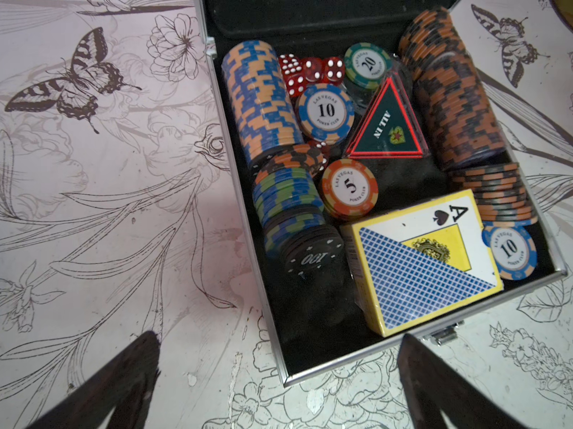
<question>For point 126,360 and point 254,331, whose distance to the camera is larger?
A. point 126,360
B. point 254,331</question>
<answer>B</answer>
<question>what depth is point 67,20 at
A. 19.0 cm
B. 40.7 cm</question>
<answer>A</answer>
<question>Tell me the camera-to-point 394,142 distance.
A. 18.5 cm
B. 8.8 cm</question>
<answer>A</answer>
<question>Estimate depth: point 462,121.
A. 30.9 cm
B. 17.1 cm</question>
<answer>B</answer>
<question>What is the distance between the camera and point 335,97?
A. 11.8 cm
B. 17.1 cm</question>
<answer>B</answer>
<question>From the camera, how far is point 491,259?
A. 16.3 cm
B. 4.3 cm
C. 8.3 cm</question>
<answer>A</answer>
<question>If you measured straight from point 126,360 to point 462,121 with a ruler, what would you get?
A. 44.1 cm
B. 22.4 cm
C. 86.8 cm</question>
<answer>B</answer>
